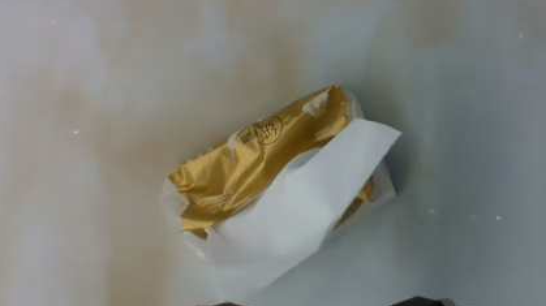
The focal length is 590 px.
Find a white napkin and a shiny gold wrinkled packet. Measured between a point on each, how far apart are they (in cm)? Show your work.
White napkin: pixel (258, 244), depth ~ 34.7 cm
Shiny gold wrinkled packet: pixel (220, 180), depth ~ 40.4 cm
Gap across the image ~ 4.8 cm
Depth gap = 40.4 - 34.7 = 5.7 cm
Distance = sqrt(gap across the image**2 + depth gap**2) = sqrt(4.8**2 + 5.7**2) = 7.5 cm
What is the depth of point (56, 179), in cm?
42.3
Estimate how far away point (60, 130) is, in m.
0.423
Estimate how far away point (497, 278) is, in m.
0.430
